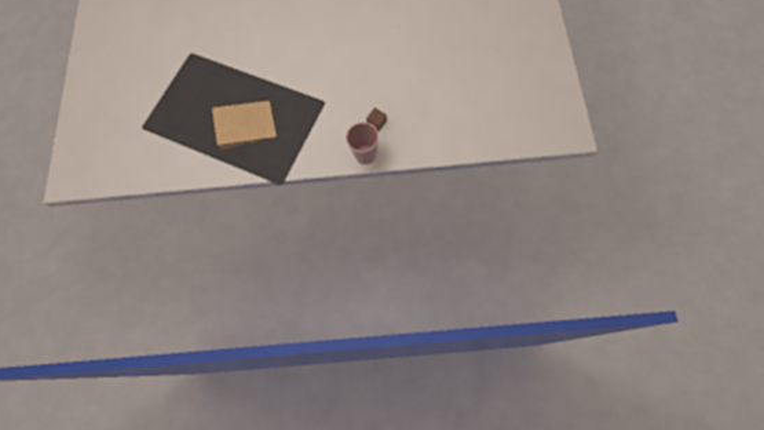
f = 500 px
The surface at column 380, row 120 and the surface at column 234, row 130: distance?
342 mm
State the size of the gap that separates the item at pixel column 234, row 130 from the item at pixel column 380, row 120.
216 mm
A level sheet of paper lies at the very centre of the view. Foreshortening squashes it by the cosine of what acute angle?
17 deg
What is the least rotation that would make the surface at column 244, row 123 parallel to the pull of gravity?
77 deg
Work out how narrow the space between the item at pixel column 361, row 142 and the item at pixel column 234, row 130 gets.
193 mm
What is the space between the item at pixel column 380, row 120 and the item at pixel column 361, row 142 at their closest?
35 mm
